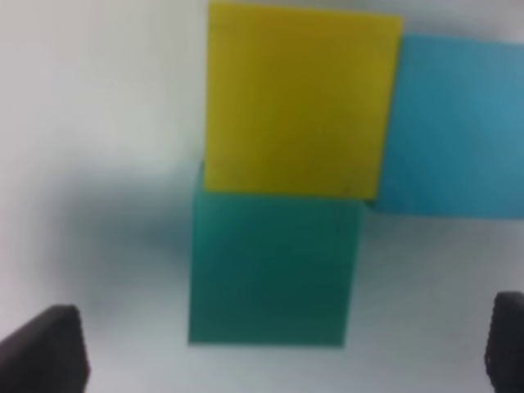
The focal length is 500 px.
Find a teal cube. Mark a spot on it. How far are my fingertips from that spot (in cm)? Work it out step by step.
Where the fingertips would meet: pixel (274, 321), depth ≈ 12.0 cm
Teal cube: pixel (274, 266), depth ≈ 12.3 cm
Ahead = object depth - fingertip depth = 12.3 - 12.0 = 0.3 cm
Right of the fingertips ≈ 0.0 cm
Down from the fingertips ≈ -1.3 cm
Total distance = √(ahead² + right² + down²) = √(0.3² + 0.0² + (-1.3)²) = 1.3 cm
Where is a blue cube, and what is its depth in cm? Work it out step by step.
Location: (453, 123)
Edges: (448, 215), (460, 39)
Size in the image = √((460 - 448)² + (215 - 39)²) = 176 px
Physical size ≈ 4.2 cm
Distance = focal length × physical size / size in the image = 500 × 4.2 / 176 = 11.9 cm
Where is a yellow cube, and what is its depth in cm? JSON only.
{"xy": [299, 99], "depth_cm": 11.1}
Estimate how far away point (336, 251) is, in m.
0.124
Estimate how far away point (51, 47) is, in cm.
14.6
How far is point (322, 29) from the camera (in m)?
0.108
